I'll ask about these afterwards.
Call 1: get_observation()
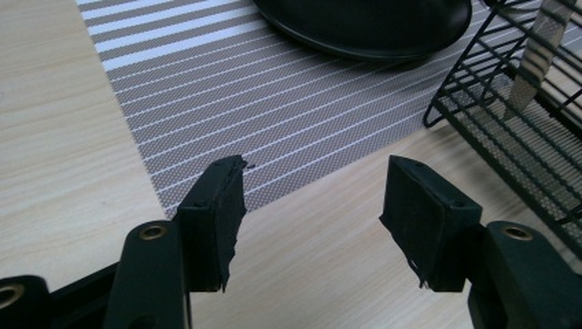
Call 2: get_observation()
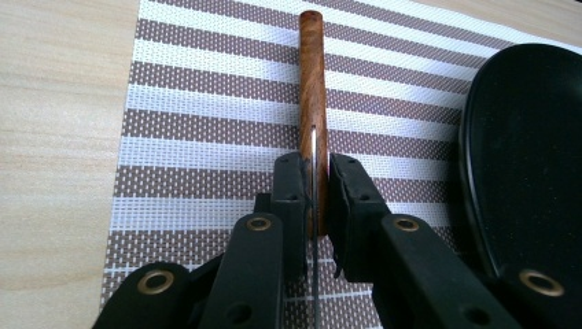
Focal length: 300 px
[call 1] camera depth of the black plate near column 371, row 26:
27.3 cm.
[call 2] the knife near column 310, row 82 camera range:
10.8 cm.
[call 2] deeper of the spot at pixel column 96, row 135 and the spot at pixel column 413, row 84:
The spot at pixel column 413, row 84.
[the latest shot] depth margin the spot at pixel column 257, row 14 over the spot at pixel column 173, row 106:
3.2 cm.
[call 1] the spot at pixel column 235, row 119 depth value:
21.2 cm.
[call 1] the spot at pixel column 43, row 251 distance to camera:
15.8 cm.
